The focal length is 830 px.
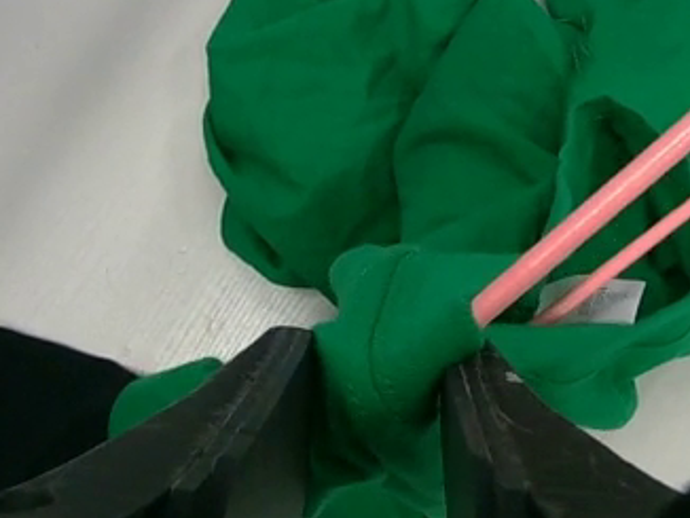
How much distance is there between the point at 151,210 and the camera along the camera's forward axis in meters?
0.41

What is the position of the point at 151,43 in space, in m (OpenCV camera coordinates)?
(-0.098, -0.110, 0.429)

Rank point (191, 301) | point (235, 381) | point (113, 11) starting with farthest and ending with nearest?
1. point (113, 11)
2. point (191, 301)
3. point (235, 381)

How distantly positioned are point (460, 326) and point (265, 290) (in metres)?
0.28

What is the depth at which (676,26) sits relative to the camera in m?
0.38

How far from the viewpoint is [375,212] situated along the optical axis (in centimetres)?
36.5

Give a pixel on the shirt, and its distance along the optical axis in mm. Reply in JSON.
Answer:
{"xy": [373, 371], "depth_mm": 129}

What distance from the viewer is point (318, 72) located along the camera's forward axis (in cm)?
37.9

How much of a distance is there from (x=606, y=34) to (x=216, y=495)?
0.33 m

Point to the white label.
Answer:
[595, 299]

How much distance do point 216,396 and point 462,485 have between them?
0.03m

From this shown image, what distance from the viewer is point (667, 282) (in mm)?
315

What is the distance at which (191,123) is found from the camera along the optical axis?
1.375ft

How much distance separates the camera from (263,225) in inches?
14.47

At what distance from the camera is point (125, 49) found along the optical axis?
430 mm

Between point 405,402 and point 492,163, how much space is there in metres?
0.23

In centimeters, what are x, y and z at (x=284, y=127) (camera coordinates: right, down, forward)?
(-2.6, -5.9, 37.4)

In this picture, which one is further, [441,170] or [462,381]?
[441,170]

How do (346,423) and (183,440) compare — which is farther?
(346,423)
